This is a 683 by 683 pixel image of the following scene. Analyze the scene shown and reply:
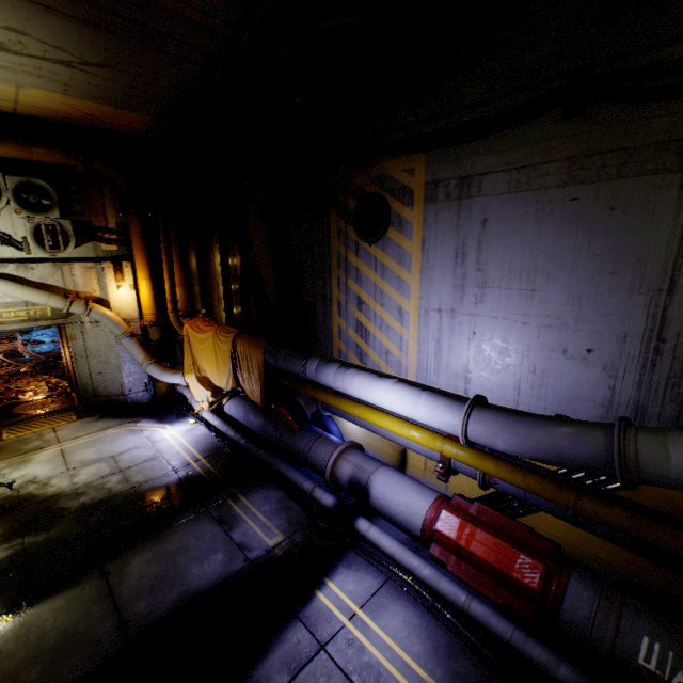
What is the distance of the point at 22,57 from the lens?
207 inches

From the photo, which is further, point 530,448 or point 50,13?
point 50,13

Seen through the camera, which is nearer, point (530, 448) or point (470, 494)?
point (530, 448)

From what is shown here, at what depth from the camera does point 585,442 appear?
3172 mm

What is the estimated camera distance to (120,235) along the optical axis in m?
9.27

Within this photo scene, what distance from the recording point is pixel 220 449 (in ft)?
24.8

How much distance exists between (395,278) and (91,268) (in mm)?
7930

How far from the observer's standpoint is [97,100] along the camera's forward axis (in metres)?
6.74

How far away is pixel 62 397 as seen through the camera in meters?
10.3

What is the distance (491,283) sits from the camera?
15.3ft

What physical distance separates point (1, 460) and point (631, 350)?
11.3 m

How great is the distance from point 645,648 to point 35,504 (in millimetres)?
8591

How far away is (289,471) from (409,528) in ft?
7.94

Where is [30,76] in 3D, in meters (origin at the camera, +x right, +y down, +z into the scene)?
(-5.29, -4.51, 5.80)

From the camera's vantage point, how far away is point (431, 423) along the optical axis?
171 inches

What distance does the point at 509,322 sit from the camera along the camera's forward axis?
15.1 ft

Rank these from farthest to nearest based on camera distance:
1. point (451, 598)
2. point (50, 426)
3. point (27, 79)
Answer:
point (50, 426) → point (27, 79) → point (451, 598)

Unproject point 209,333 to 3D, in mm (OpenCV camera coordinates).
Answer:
(-3305, -201, 8562)

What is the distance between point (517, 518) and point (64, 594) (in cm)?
617

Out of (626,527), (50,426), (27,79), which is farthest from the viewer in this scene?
(50,426)

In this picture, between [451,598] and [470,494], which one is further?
[470,494]

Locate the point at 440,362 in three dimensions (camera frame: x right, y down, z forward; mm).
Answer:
(1582, 333, 5473)

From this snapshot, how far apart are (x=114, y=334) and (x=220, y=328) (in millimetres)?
3272
